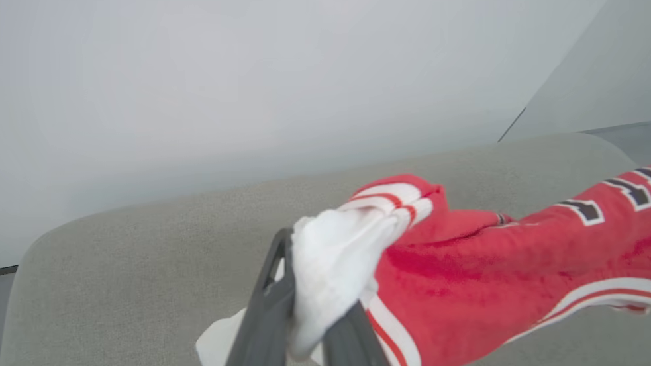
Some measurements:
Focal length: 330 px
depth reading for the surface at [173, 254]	42.3 cm
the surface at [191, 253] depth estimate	42.5 cm
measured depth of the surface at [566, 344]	41.5 cm
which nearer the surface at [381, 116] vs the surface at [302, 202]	the surface at [302, 202]
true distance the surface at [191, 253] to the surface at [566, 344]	49.5 cm
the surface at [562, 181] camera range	59.0 cm
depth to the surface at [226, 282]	40.6 cm
